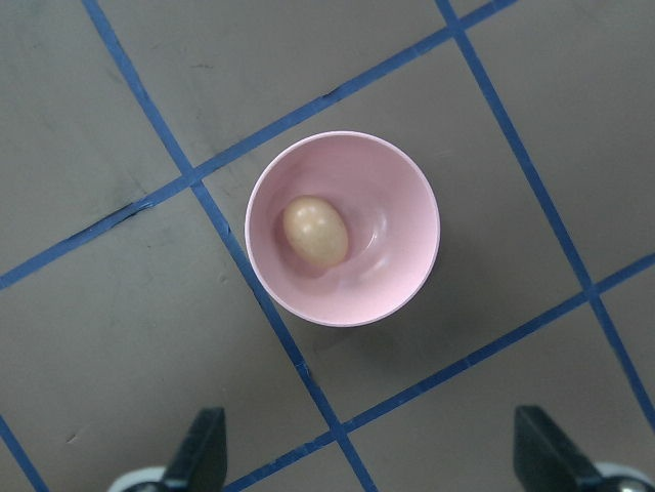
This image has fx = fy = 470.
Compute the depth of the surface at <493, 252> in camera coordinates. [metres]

0.387 m

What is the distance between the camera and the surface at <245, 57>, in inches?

14.5 in

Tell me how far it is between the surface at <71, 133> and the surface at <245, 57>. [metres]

0.148 m

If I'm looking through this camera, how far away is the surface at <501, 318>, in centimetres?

39.1 cm

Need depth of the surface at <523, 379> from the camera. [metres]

0.395 m

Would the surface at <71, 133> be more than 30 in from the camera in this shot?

no

